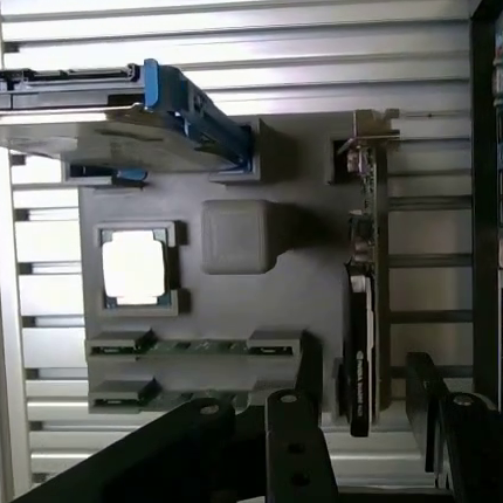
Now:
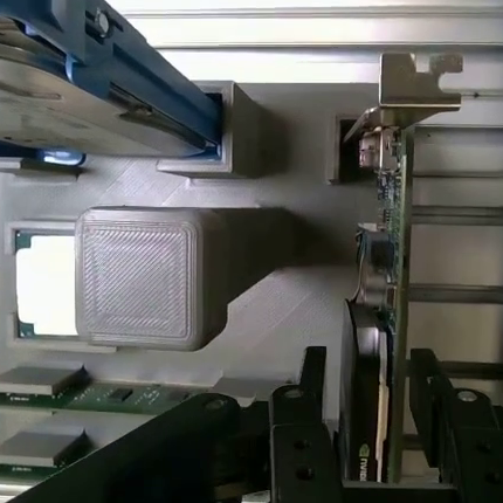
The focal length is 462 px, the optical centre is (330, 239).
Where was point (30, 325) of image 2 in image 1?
[114, 299]
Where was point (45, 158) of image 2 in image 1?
[120, 176]
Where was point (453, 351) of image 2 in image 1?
[424, 302]
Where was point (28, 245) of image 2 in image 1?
[110, 239]
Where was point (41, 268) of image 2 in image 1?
[123, 255]
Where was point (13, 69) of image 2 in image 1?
[154, 129]
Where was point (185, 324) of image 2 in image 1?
[258, 258]
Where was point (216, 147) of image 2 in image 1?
[247, 163]
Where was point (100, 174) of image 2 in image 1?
[157, 186]
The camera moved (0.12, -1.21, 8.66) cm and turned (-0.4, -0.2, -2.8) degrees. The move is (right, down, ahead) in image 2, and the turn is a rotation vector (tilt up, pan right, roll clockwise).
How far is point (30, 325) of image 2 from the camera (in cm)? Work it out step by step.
Same point in image 1: (114, 299)
Lens distortion: small
With the camera's turn undone = (114, 299) rotated by (0.4, 0.2, 2.8) degrees = (114, 285)
Disparity in x = 114 - 30 = 84 px
Pixels from centre = 114 - 330 = -216 px
Depth = (focal length * move right - pixels from centre * move ahead) / disparity = (462 * 0.12 - (-216) * 8.66) / 84 = (55.44 - (-1870.56)) / 84 = 1926 / 84 = 22.9 cm
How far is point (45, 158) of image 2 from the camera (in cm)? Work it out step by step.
Same point in image 1: (120, 176)
Lens distortion: small
With the camera's turn undone = (120, 176) rotated by (0.4, 0.2, 2.8) degrees = (125, 163)
Disparity in x = 125 - 45 = 80 px
Pixels from centre = 125 - 330 = -205 px
Depth = (focal length * move right - pixels from centre * move ahead) / disparity = (462 * 0.12 - (-205) * 8.66) / 80 = (55.44 - (-1775.3)) / 80 = 1830.74 / 80 = 22.9 cm
